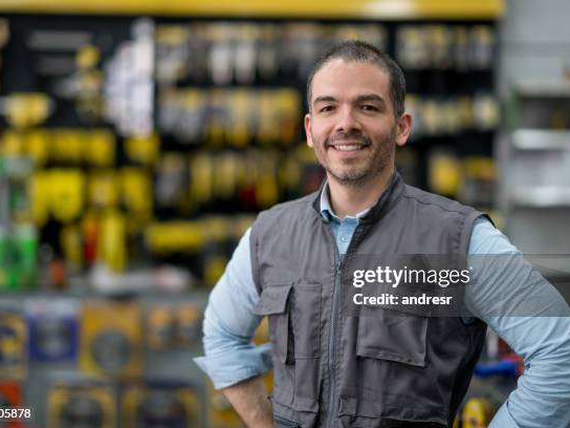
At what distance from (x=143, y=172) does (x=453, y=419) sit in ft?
13.5

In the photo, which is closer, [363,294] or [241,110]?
[363,294]

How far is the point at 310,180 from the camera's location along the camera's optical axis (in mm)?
5223

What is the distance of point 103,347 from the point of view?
3133 millimetres

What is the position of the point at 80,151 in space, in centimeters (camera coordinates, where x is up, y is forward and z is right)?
(38, 523, -125)

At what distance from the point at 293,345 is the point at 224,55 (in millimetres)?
4105

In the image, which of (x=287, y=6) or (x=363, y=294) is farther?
(x=287, y=6)

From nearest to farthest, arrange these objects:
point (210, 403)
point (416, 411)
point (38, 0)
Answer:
point (416, 411) → point (210, 403) → point (38, 0)

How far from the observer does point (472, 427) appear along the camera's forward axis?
158cm

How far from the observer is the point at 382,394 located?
4.23ft

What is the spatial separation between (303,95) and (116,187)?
1.29 m

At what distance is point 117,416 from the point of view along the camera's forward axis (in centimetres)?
279

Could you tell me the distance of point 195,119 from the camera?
522 cm

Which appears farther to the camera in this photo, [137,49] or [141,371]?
[137,49]

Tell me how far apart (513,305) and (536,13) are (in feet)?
15.8

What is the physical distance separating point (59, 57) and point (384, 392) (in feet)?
14.7

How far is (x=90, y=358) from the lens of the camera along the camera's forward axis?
3.15m

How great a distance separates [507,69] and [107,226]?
277 centimetres

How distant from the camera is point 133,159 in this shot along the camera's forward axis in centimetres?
529

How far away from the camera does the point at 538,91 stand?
541 centimetres

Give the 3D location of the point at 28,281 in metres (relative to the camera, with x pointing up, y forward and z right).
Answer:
(-0.31, 3.91, -1.17)

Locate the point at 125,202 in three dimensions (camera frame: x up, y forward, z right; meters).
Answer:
(0.07, 5.24, -0.98)

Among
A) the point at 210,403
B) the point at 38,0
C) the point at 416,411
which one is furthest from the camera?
the point at 38,0
